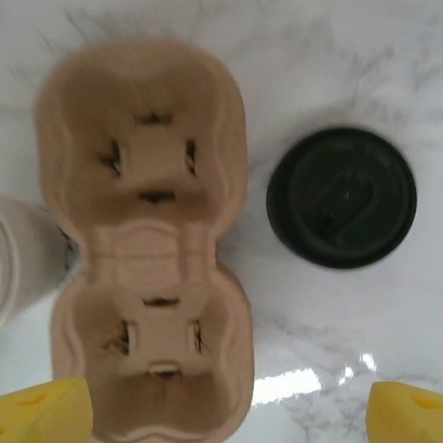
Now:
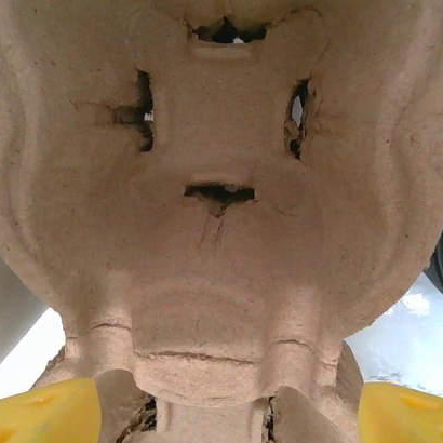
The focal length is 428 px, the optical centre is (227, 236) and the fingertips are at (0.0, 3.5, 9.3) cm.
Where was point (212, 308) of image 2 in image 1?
[152, 231]
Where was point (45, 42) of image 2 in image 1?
[75, 122]
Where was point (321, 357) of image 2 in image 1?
[207, 252]
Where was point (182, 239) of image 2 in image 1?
[137, 212]
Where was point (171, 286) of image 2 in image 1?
[133, 225]
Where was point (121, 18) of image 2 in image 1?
[104, 114]
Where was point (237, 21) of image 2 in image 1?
[157, 114]
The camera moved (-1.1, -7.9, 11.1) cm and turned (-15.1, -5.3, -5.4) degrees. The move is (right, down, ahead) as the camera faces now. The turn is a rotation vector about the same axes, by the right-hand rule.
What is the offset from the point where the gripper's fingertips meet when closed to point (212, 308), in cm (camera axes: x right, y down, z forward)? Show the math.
In image 1: (152, 231)
Lens distortion: small
With the camera's turn undone = (152, 231) rotated by (15.1, 5.3, 5.4) degrees = (196, 110)
Shift in y = 110 − 308 = -198 px
Pixels from centre = 110 − 236 = -126 px
Depth = (focal length × move down − pixels from centre × move ahead) / shift = (428 × (-7.9) − (-126) × 11.1) / (-198) = (-3381.2 − (-1398.6)) / (-198) = -1982.6 / (-198) = 10.0 cm
Right of the camera = (x − centre x) × depth / focal length = (212 − 227) × 10.0 / 428 = -0.4 cm
Down from the camera = (y − centre y) × depth / focal length = (308 − 236) × 10.0 / 428 = 1.7 cm
From the fingertips = (right, down, depth) − fingertips = (-0.4, 1.7, 10.0) − (0.0, 3.5, 9.3) = (-0.4, -1.8, 0.7) cm
Between the fingers? maybe
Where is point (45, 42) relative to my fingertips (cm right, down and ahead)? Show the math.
In image 1: (75, 122)
Lens distortion: small
With the camera's turn undone = (75, 122) rotated by (15.1, 5.3, 5.4) degrees = (121, -20)
Shift in x = 121 − 45 = 76 px
Pixels from centre = 121 − 227 = -106 px
Depth = (focal length × move right − pixels from centre × move ahead) / shift = (428 × (-1.1) − (-106) × 11.1) / 76 = (-470.8 − (-1176.6)) / 76 = 705.8 / 76 = 9.3 cm
Right of the camera = (x − centre x) × depth / focal length = (45 − 227) × 9.3 / 428 = -4.0 cm
Down from the camera = (y − centre y) × depth / focal length = (42 − 236) × 9.3 / 428 = -4.2 cm
From the fingertips = (right, down, depth) − fingertips = (-4.0, -4.2, 9.3) − (0.0, 3.5, 9.3) = (-4.0, -7.7, 0.0) cm
Between the fingers? no
